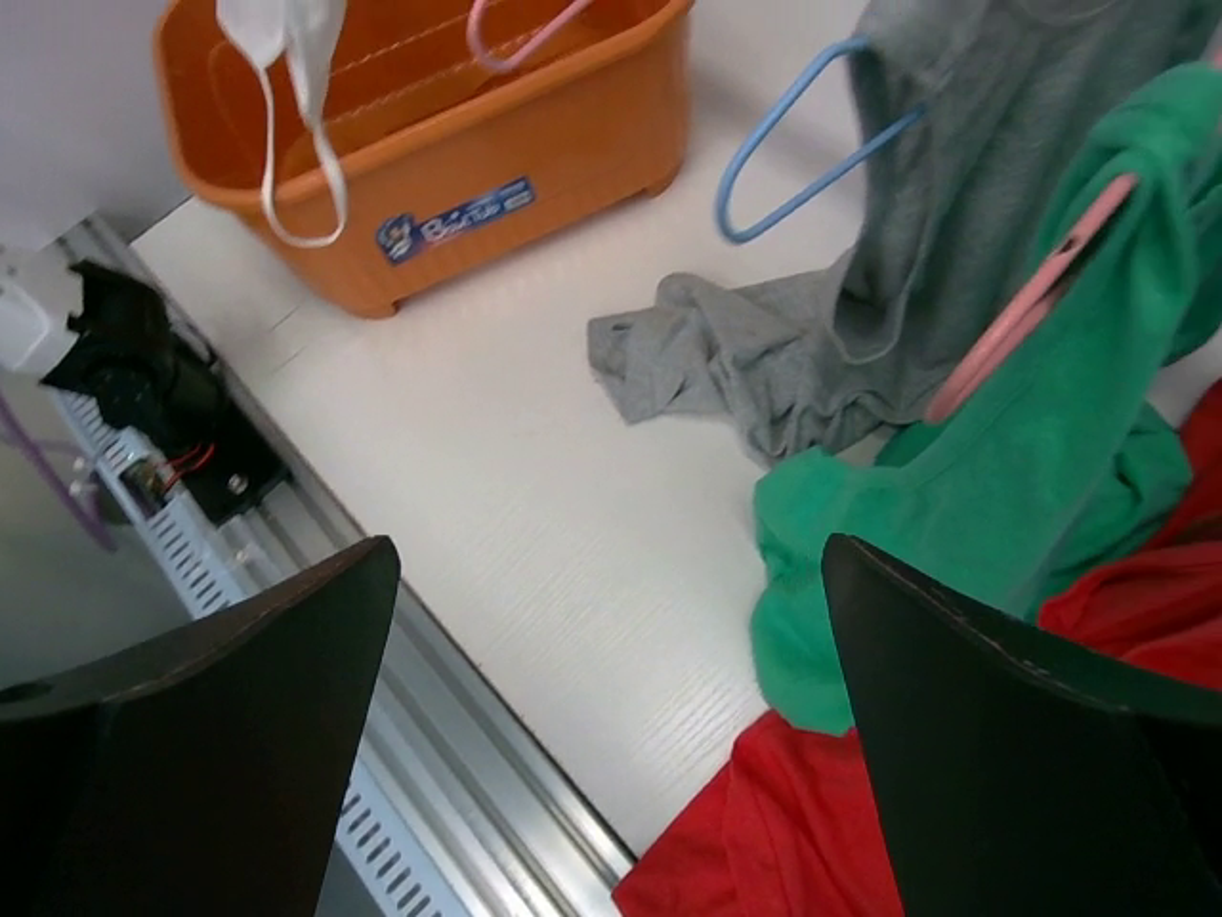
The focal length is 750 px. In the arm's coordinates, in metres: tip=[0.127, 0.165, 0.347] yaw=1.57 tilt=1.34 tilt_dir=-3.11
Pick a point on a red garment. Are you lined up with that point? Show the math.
Red garment: at (778, 839)
Going straight down, the gripper lands at: (698, 738)
Offset right in the image ≈ 0.042 m
Offset up in the image ≈ -0.055 m
Image right, in the arm's axes = (cos(yaw), sin(yaw)) = (cos(1.57), sin(1.57)) = (0.001, 1.000)
Image up, in the arm's axes = (-sin(yaw), cos(yaw)) = (-1.000, 0.001)
Move = offset right × image right + offset up × image up = 0.042 × (0.001, 1.000) + (-0.055) × (-1.000, 0.001) = (0.055, 0.042) m
Target = tip + move = (0.127, 0.165) + (0.055, 0.042) = (0.182, 0.207) m
Length of the move = √(0.055² + 0.042²) = 0.069 m
Lined up (within 0.02 m)? 0.069 ≥ 0.02, so no
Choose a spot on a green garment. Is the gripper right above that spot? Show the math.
Green garment: at (1051, 476)
Going straight down, the gripper lands at: (698, 738)
Offset right in the image ≈ 0.127 m
Offset up in the image ≈ 0.050 m
Image right, in the arm's axes = (cos(yaw), sin(yaw)) = (cos(1.57), sin(1.57)) = (0.001, 1.000)
Image up, in the arm's axes = (-sin(yaw), cos(yaw)) = (-1.000, 0.001)
Move = offset right × image right + offset up × image up = 0.127 × (0.001, 1.000) + 0.050 × (-1.000, 0.001) = (-0.050, 0.127) m
Target = tip + move = (0.127, 0.165) + (-0.050, 0.127) = (0.077, 0.292) m
Length of the move = √((-0.050)² + 0.127²) = 0.136 m
Lined up (within 0.02 m)? 0.136 ≥ 0.02, so no
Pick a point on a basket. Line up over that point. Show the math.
Basket: at (468, 163)
Going straight down, the gripper lands at: (698, 738)
Offset right in the image ≈ -0.131 m
Offset up in the image ≈ 0.360 m
Image right, in the arm's axes = (cos(yaw), sin(yaw)) = (cos(1.57), sin(1.57)) = (0.001, 1.000)
Image up, in the arm's axes = (-sin(yaw), cos(yaw)) = (-1.000, 0.001)
Move = offset right × image right + offset up × image up = -0.131 × (0.001, 1.000) + 0.360 × (-1.000, 0.001) = (-0.360, -0.131) m
Target = tip + move = (0.127, 0.165) + (-0.360, -0.131) = (-0.233, 0.034) m
Length of the move = √((-0.360)² + (-0.131)²) = 0.383 m
Lined up before the move (within 0.02 m)? 0.383 ≥ 0.02, so no
